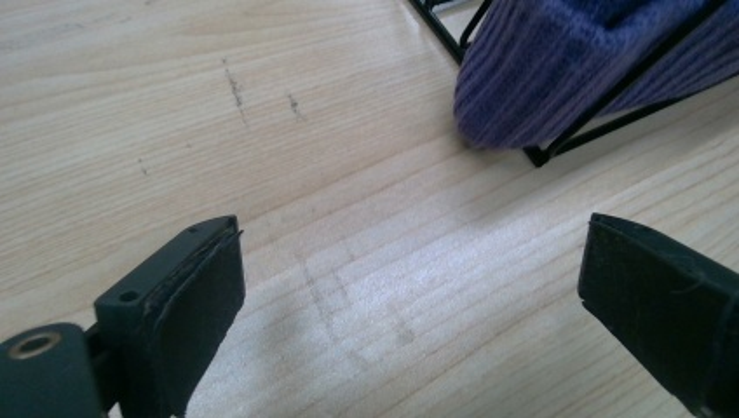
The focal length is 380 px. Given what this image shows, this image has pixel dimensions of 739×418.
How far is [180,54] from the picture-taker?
0.172 m

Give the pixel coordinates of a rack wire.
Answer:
[591, 131]

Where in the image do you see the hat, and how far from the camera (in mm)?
(565, 60), 97 mm

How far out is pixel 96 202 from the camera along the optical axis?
141 millimetres

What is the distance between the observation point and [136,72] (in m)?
0.168

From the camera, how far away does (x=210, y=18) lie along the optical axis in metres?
0.182

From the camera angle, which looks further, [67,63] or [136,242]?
[67,63]

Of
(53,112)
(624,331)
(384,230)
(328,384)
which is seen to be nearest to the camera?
(624,331)

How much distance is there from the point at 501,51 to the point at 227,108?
0.362ft

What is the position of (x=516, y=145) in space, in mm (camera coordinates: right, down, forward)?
(52, -23, 134)

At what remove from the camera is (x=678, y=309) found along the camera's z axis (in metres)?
0.067

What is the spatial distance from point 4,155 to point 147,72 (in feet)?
0.208

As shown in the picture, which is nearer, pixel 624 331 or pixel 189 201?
pixel 624 331

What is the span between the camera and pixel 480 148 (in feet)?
0.497

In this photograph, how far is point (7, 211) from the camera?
140 millimetres

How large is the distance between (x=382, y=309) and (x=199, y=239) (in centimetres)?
6.6

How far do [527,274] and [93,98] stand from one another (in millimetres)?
190

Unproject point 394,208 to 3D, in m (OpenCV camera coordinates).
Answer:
(0.009, 0.000, 0.140)

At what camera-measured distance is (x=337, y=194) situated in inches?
5.63
